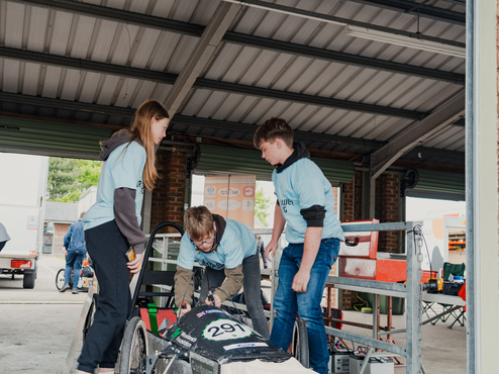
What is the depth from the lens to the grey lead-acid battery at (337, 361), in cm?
416.8
